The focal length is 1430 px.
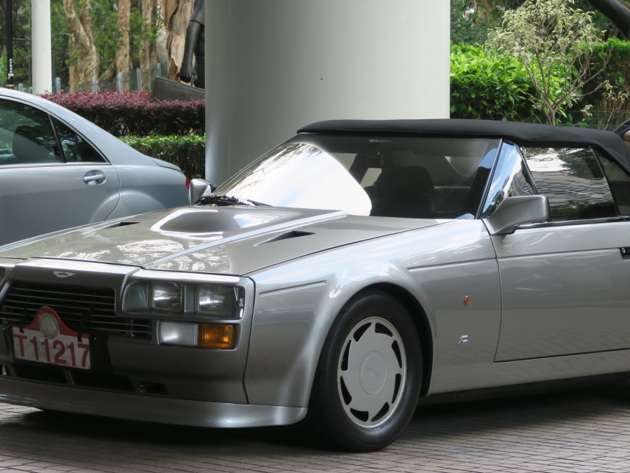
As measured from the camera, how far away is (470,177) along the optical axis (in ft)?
23.0

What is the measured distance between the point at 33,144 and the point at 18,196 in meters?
0.49

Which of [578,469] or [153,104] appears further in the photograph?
[153,104]

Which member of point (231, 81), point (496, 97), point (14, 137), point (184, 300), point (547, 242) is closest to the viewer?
point (184, 300)

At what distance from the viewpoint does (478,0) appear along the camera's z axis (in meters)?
63.2

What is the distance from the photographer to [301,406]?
606cm

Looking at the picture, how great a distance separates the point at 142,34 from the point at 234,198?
60.1 m

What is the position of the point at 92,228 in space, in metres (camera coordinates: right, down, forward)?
(-1.10, -0.04, 7.12)

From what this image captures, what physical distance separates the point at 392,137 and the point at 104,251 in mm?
1692

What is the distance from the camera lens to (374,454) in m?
6.37

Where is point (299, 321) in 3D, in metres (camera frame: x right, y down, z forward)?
(-0.06, 0.36, 5.97)

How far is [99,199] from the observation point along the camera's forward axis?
9.42 metres

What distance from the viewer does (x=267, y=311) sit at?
19.4ft

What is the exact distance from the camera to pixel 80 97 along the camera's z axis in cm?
2322

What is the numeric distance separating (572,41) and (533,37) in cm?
67

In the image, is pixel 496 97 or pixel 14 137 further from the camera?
pixel 496 97

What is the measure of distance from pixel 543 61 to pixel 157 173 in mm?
15287

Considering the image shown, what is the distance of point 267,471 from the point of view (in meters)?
6.01

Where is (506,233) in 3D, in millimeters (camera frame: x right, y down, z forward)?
(917, -14, 6832)

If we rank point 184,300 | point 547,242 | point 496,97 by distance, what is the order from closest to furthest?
point 184,300 < point 547,242 < point 496,97

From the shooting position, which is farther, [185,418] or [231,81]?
[231,81]

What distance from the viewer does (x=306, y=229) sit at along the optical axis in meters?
6.62

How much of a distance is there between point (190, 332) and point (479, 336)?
4.93 ft
